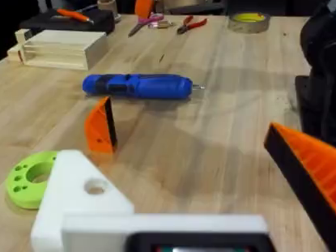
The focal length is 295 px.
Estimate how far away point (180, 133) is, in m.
0.453
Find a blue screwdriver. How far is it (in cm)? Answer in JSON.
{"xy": [138, 86], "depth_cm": 52.6}
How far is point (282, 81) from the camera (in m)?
0.556
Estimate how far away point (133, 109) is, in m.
0.525
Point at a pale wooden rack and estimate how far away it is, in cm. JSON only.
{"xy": [61, 47], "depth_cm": 69.4}
